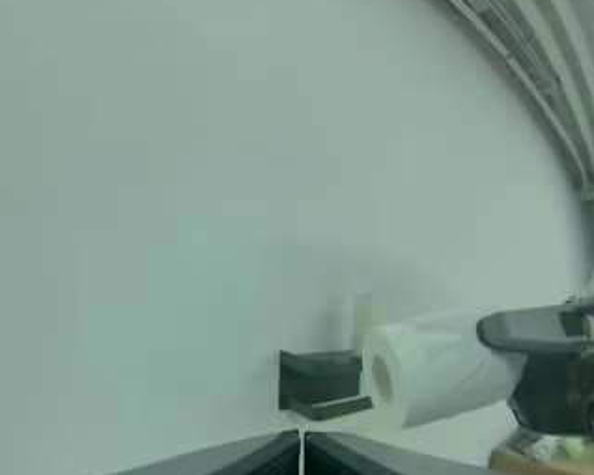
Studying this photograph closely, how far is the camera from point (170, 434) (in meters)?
0.30

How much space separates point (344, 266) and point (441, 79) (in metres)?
0.88

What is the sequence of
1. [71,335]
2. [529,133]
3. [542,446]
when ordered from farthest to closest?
[529,133]
[542,446]
[71,335]

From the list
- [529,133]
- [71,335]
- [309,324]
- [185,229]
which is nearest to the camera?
[71,335]

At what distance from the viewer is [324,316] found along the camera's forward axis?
1.532 feet

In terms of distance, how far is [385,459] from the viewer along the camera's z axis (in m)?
0.07

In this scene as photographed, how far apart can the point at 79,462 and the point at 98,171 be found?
0.38 metres

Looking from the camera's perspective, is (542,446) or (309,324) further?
(542,446)

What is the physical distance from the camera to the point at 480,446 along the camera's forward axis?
0.71 m

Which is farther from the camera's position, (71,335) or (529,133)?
(529,133)

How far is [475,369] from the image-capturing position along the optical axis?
0.17 meters

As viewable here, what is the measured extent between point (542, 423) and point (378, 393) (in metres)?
0.15

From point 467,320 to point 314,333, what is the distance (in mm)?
292

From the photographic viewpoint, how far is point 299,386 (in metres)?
0.40

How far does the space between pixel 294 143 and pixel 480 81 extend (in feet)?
4.28

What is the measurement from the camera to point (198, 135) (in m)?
0.42

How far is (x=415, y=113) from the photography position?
0.77m

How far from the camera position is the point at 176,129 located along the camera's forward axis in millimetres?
403

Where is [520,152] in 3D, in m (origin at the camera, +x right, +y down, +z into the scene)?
(1.241, -0.538, 1.378)

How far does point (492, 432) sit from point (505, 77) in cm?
209.8

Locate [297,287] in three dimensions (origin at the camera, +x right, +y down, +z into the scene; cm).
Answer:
(0.1, 8.0, 45.2)

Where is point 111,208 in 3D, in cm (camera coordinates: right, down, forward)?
(-23.8, -4.6, 33.4)

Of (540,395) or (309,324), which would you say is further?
(309,324)
